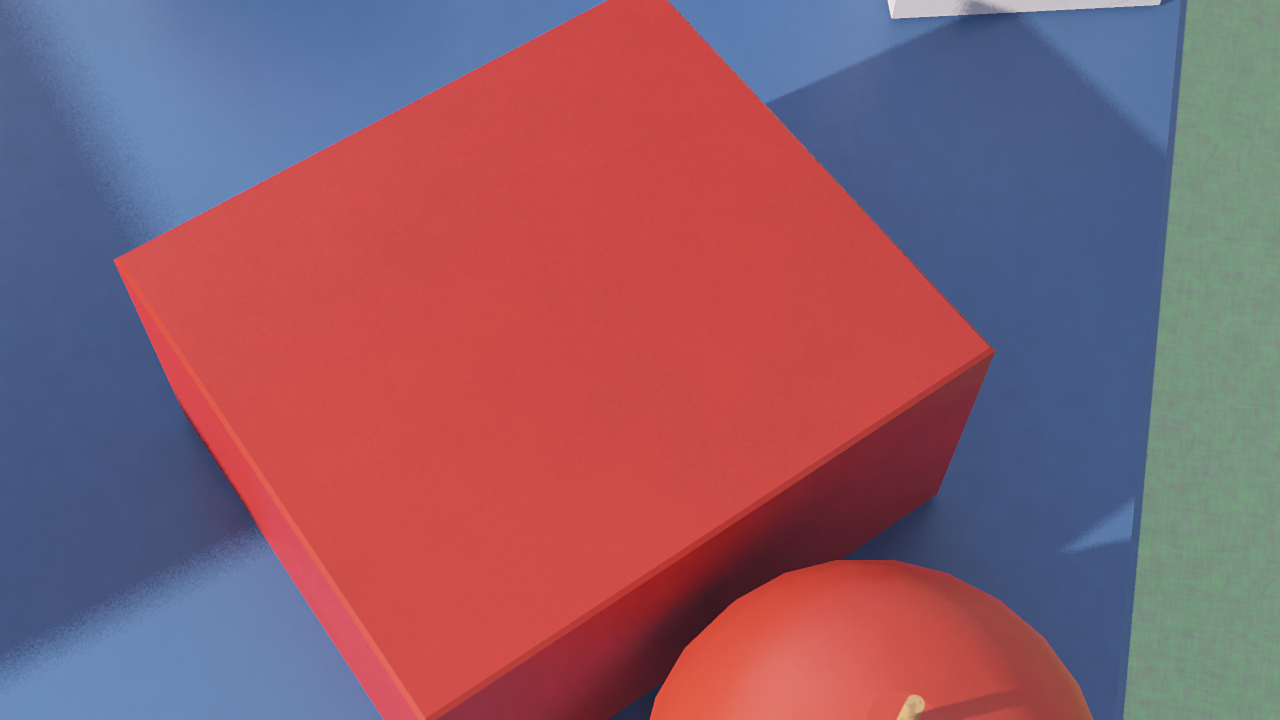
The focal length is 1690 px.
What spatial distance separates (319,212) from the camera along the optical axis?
285 mm

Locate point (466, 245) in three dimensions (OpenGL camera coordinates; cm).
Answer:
(-2.9, 1.9, -28.3)

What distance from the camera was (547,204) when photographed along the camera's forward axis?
287 millimetres

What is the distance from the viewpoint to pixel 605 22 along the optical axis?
0.308 metres

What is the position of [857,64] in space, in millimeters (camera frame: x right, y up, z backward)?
(49, 66, -377)

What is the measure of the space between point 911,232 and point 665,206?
0.085 metres

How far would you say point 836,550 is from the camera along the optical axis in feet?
1.014

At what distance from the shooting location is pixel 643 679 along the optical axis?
295mm

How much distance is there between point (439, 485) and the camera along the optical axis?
0.261 meters

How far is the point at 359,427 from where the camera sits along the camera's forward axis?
0.265m

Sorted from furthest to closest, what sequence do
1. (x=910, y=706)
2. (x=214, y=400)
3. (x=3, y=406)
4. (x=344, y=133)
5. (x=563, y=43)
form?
(x=344, y=133)
(x=3, y=406)
(x=563, y=43)
(x=214, y=400)
(x=910, y=706)

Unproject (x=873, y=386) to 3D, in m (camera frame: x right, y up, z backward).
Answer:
(0.038, -0.004, -0.271)

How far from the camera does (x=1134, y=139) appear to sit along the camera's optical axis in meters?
0.368

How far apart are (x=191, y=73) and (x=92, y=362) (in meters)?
0.074

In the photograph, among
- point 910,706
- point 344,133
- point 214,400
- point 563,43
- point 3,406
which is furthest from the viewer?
point 344,133

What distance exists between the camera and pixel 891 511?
31.2 cm

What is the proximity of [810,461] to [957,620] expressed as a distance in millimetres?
35

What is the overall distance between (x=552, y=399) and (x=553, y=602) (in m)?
0.034

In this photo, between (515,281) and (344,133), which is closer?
(515,281)

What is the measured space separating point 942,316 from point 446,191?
0.086 meters

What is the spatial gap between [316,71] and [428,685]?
17.4 centimetres

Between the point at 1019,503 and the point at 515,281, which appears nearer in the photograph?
the point at 515,281

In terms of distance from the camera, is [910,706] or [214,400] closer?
[910,706]
